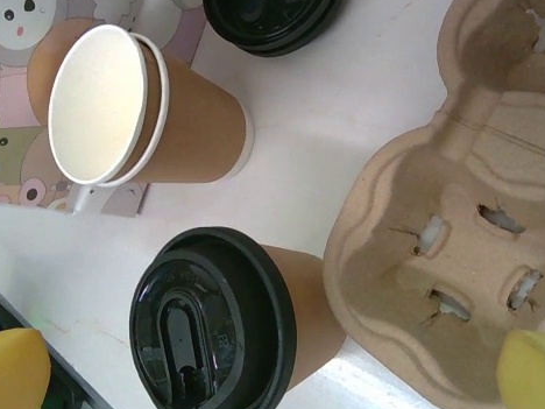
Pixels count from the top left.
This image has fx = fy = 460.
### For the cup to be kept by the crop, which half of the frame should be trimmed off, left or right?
Right.

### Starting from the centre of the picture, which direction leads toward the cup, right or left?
Left.

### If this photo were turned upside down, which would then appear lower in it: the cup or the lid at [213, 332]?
The cup.

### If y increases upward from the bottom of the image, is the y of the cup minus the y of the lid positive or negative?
Positive.

